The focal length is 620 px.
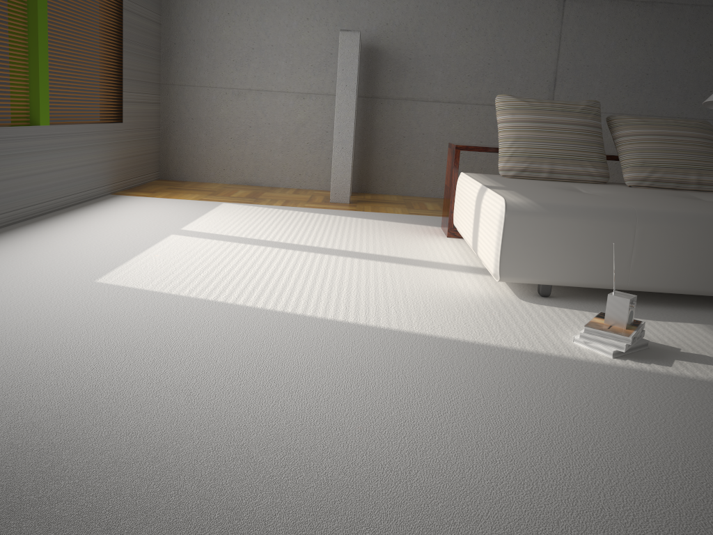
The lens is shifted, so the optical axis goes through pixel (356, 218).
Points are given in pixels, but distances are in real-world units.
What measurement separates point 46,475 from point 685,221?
2.99 meters

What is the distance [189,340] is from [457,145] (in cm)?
288

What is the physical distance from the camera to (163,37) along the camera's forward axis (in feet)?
22.6

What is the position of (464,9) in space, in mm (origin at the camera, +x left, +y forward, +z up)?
(-1186, 6785, 2301)

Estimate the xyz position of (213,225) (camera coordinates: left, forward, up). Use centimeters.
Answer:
(108, 465, -5)

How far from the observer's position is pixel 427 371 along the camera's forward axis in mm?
2225

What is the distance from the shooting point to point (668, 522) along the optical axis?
1.45 meters

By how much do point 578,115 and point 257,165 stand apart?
12.5ft

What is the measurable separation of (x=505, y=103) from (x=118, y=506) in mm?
3913

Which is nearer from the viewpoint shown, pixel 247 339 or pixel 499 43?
pixel 247 339

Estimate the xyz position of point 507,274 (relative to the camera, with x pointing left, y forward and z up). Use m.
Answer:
(-0.78, 3.18, -0.29)

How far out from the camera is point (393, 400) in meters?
1.98

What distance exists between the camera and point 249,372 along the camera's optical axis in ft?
6.96

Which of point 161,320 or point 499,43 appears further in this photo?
point 499,43

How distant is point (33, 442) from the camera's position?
5.28ft

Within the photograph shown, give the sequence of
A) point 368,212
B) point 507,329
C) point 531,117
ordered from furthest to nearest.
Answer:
point 368,212
point 531,117
point 507,329

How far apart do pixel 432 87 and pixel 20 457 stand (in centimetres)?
602

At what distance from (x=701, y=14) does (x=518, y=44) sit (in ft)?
6.58

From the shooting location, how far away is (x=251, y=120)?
7.03 meters

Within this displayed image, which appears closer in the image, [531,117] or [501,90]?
[531,117]

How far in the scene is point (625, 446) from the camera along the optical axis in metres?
1.79

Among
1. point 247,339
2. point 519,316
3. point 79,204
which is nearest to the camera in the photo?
point 247,339

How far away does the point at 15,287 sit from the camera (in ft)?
9.43
